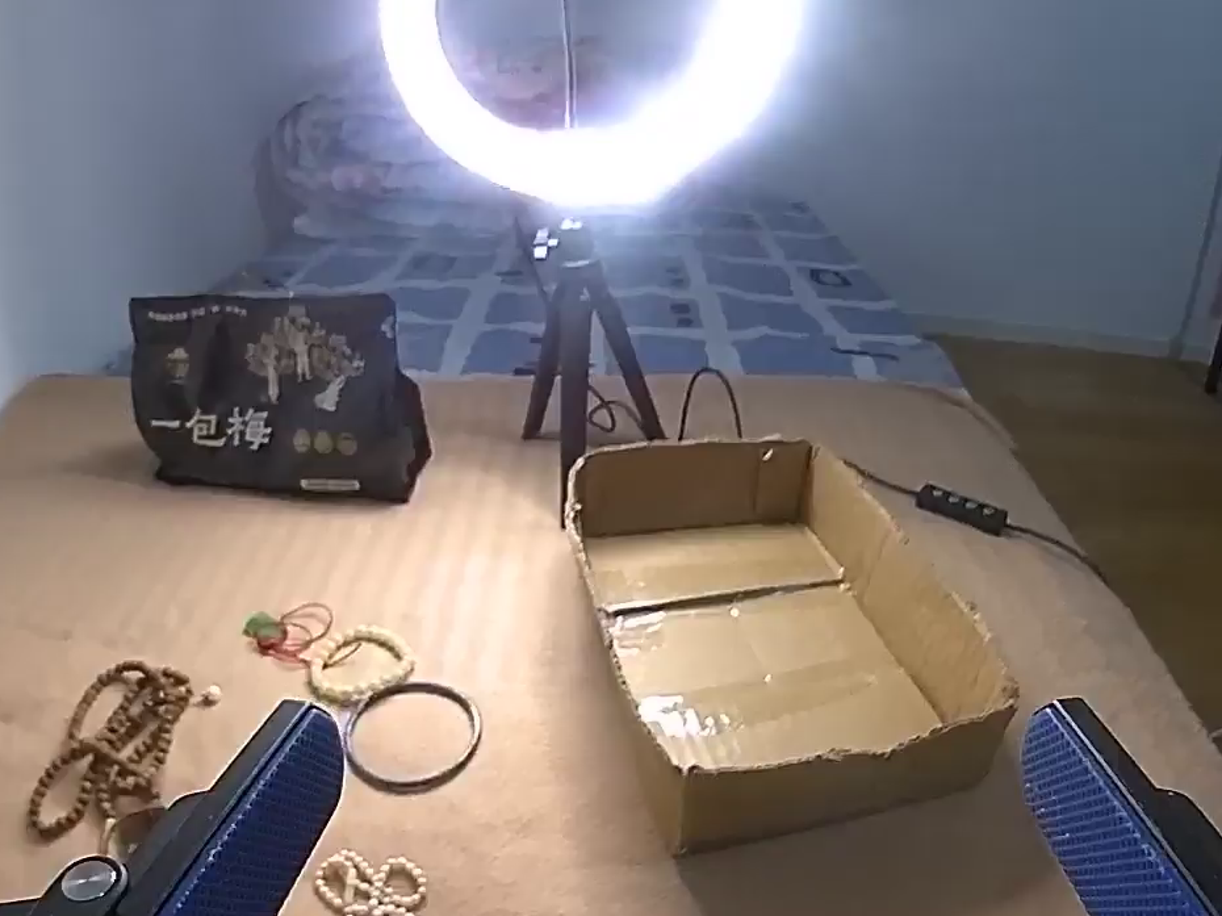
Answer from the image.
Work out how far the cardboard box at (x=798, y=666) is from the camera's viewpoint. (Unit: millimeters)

Looks like 426 millimeters.

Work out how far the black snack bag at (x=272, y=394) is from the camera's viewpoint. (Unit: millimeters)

Looks like 526 millimeters.

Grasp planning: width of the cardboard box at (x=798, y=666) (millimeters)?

179 millimeters or so.

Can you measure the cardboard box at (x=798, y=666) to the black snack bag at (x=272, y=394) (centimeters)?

Close to 40.4 centimeters.

